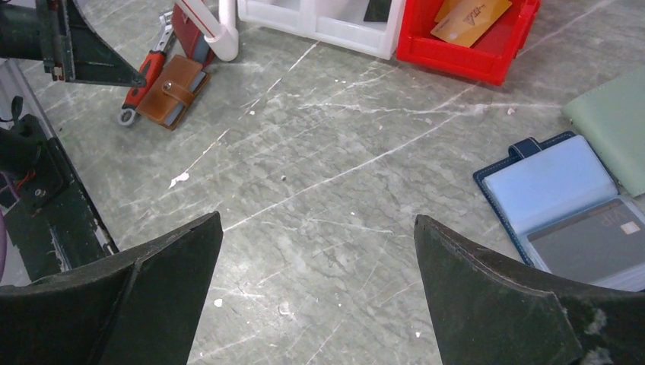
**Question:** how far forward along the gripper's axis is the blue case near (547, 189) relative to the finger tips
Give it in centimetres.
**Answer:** 11 centimetres

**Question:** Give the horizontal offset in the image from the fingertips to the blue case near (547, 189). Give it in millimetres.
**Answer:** right by 208 millimetres

